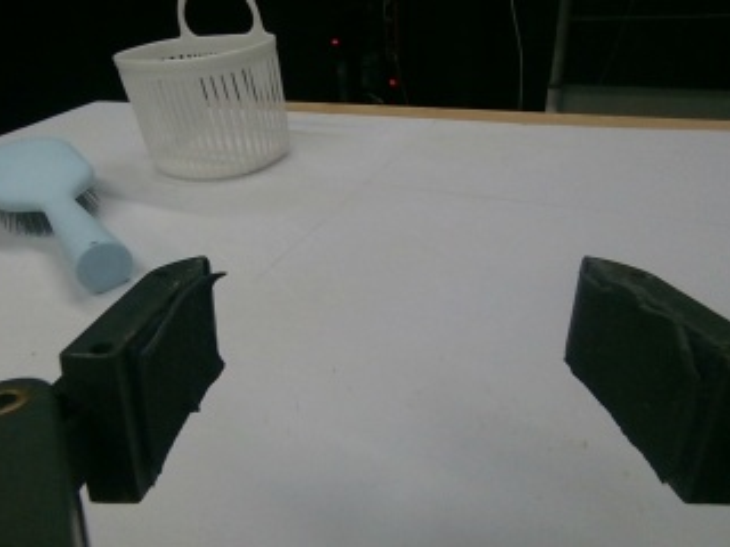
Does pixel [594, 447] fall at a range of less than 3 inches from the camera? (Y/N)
N
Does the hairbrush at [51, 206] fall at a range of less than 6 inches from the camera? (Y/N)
N
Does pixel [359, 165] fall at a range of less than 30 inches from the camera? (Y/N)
Y
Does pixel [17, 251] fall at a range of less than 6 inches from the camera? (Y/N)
N
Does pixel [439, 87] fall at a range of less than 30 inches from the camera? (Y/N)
N
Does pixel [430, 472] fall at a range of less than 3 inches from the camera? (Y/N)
N
